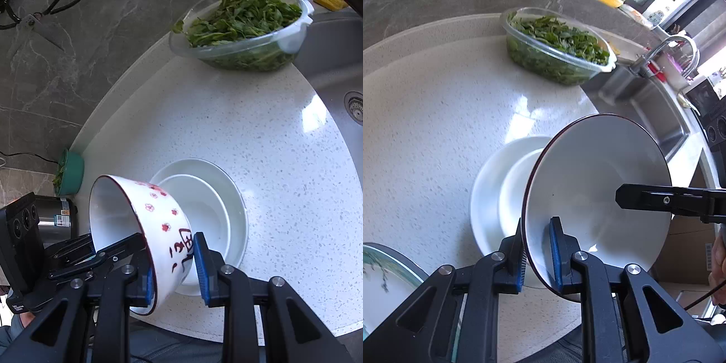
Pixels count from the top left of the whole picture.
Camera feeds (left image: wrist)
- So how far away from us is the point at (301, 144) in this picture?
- It's about 6.3 in away.
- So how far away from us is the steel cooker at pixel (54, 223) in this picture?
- It's about 18.0 in away.
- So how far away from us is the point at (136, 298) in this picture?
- It's about 2.4 in away.
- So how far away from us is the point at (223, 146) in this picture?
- It's about 8.9 in away.
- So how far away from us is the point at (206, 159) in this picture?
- It's about 9.6 in away.
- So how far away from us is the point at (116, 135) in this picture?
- It's about 16.9 in away.
